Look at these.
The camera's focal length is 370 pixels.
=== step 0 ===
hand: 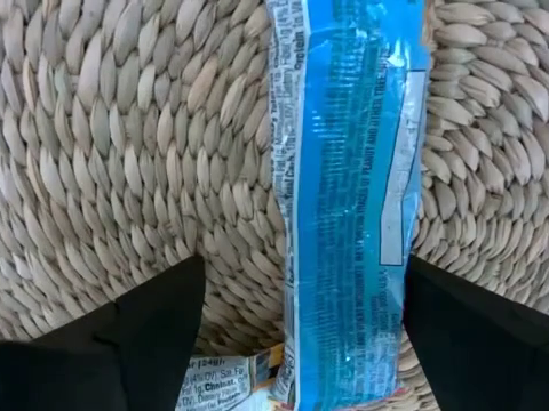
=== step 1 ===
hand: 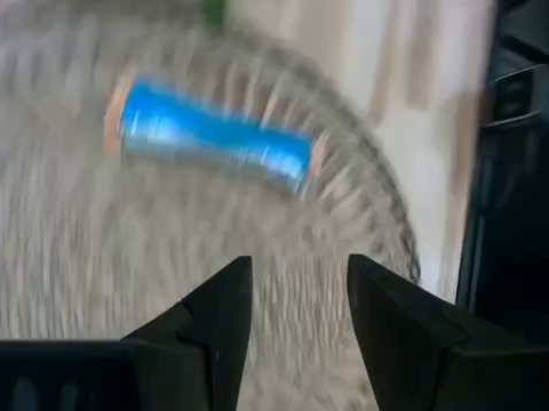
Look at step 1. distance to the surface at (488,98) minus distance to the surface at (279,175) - 83 millimeters
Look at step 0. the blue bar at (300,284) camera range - 88 millimeters
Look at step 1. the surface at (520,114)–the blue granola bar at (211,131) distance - 251 millimeters
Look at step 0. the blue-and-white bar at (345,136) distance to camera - 79 millimeters
